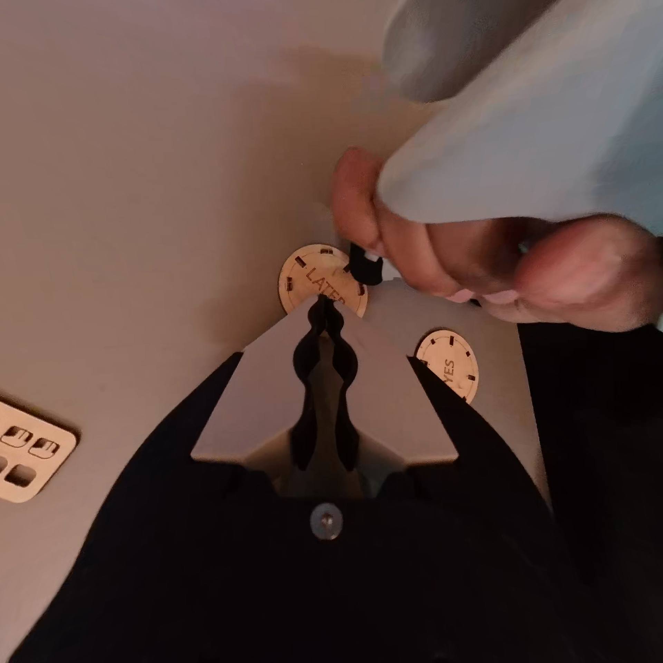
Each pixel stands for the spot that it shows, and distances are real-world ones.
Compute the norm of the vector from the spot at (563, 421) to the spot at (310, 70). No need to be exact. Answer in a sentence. The spot at (563, 421) and the spot at (310, 70) sit about 11 in from each other.
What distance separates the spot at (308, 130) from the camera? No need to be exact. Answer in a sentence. Along the camera's viewing axis, the spot at (308, 130) is 7 in out.
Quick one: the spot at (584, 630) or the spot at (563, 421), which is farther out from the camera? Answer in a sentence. Of the pair the spot at (563, 421) and the spot at (584, 630), the one farther out is the spot at (563, 421).
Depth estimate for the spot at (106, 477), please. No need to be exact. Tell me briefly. The scene depth at the spot at (106, 477) is 4 in.
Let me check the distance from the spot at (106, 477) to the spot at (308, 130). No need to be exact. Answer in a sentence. distance from the spot at (106, 477) to the spot at (308, 130) is roughly 8 in
